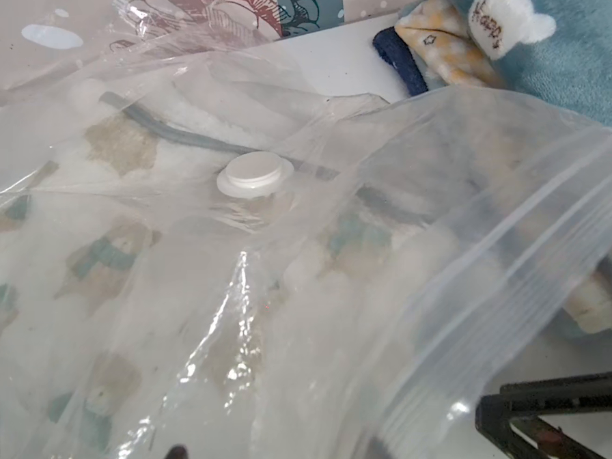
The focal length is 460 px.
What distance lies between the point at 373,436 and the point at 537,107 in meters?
0.272

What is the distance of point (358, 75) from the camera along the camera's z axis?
1.706 feet

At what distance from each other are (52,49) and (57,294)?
0.340 metres

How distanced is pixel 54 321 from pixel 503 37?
15.32 inches

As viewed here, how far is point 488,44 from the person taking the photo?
0.366 meters

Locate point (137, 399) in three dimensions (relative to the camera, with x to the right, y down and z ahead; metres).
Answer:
(-0.110, 0.102, 0.298)

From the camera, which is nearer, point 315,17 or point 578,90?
point 578,90

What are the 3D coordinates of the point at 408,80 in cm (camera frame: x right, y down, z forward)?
(10.6, -14.9, 48.8)

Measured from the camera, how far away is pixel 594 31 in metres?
0.323

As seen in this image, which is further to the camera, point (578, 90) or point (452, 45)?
point (452, 45)

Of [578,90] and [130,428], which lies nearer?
[130,428]

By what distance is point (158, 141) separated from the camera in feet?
1.328

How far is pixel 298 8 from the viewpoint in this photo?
1.937 ft

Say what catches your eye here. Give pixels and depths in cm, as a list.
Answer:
- vacuum bag (80, 296): 34.0 cm

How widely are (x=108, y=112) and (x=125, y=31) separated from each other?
196 millimetres

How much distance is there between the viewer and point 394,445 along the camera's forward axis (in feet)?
0.413

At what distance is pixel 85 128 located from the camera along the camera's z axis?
0.397 m

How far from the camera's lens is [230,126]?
0.449 m
